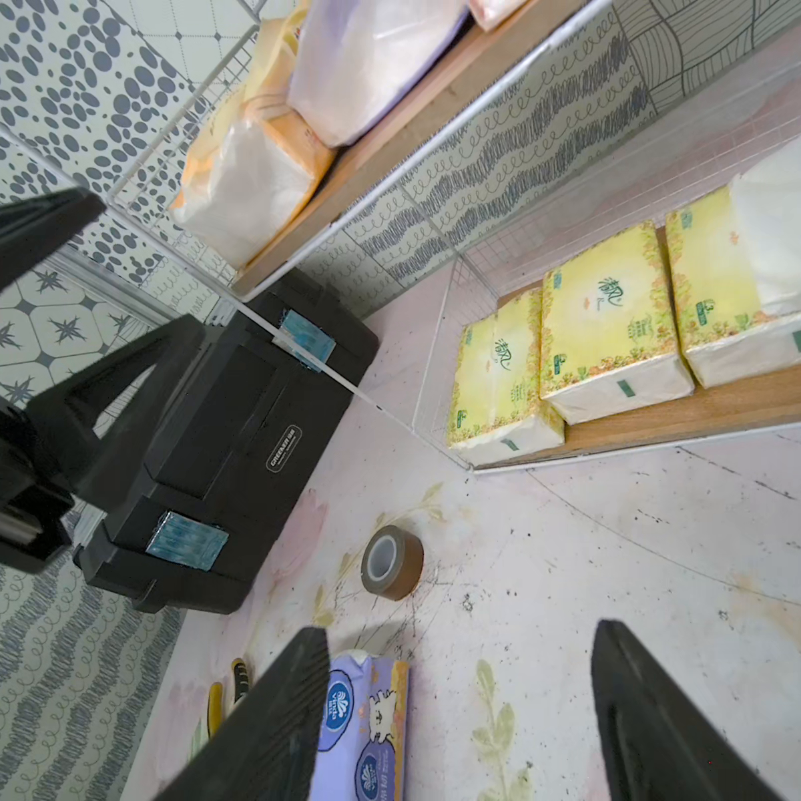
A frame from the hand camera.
In this picture, the brown tape roll is left of the gripper or right? Reply in plain English. -> Left, judging by the image.
The lavender floor pack right of the gripper? -> no
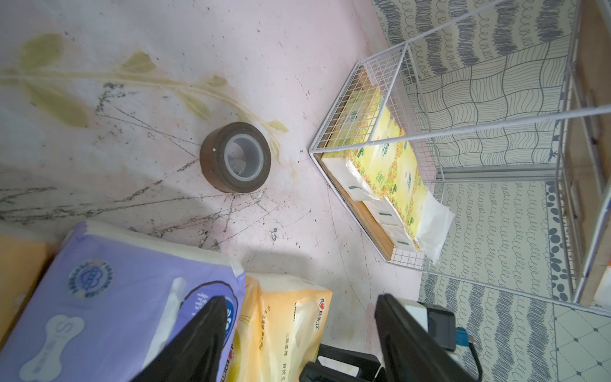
In this picture, the lavender pack at pixel column 109, row 298 is left of the gripper or right? Reply in plain English. -> Left, judging by the image.
The brown tape roll at pixel column 235, row 157 right of the gripper? -> no
